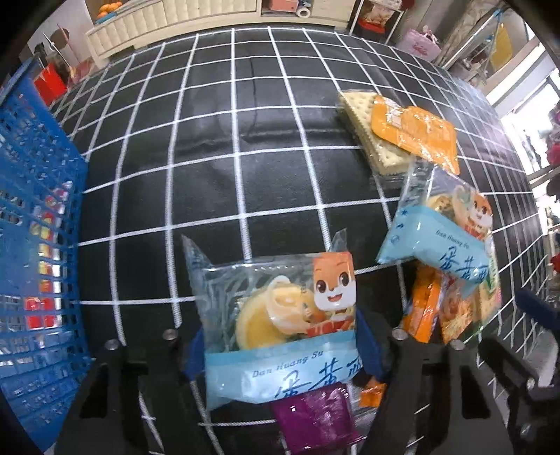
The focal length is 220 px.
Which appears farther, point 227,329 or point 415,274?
point 415,274

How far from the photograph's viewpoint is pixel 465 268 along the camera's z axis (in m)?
0.09

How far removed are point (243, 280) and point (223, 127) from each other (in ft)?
0.35

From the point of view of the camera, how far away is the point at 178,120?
131mm

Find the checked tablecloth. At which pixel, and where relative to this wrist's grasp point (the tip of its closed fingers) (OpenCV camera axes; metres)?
[217,182], offset (-0.039, -0.065, -0.009)

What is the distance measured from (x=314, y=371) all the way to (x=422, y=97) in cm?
28.4

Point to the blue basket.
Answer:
[35, 224]

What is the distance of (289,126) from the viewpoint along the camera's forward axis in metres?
0.14

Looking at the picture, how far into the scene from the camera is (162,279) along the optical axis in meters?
0.10

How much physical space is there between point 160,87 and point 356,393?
0.931ft

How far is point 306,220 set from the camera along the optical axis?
0.397 ft

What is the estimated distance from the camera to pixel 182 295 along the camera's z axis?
104 mm

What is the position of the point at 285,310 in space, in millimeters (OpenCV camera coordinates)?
(1, 30, 82)

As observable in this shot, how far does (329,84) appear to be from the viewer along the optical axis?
0.15m

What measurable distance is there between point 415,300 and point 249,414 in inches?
4.77

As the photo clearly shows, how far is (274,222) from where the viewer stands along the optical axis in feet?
0.39

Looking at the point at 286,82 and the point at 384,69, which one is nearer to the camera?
the point at 286,82

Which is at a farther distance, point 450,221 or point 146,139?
point 146,139

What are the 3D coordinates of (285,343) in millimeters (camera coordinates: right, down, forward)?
(1, 44, 79)

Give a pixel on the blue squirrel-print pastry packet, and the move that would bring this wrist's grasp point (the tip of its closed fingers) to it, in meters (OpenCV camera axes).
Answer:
(280, 325), offset (-0.001, 0.002, -0.050)
